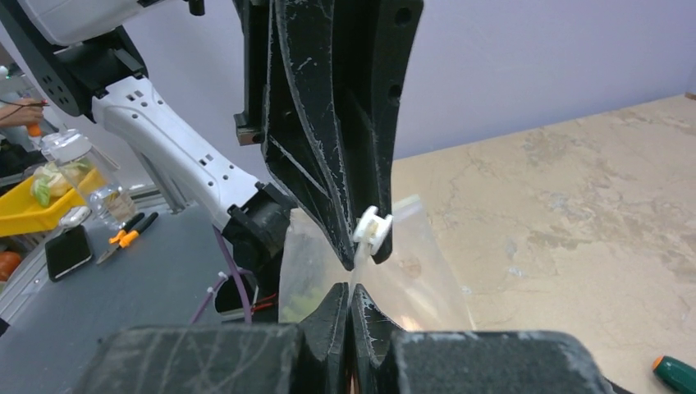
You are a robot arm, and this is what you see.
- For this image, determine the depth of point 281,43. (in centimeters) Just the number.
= 14
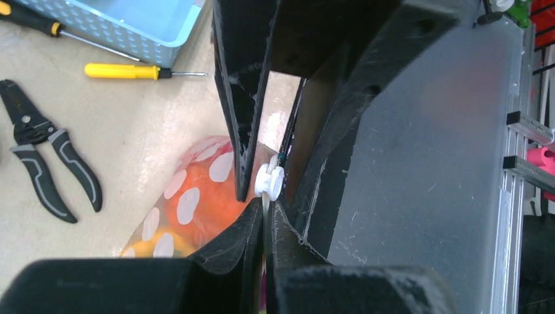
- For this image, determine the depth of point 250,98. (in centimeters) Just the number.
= 11
